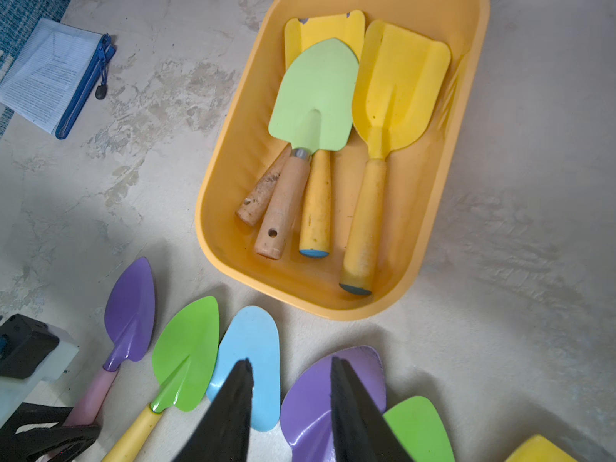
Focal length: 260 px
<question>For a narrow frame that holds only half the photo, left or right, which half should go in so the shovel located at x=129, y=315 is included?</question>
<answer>Left.</answer>
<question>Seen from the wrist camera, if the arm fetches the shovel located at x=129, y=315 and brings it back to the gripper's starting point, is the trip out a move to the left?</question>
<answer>Yes.</answer>
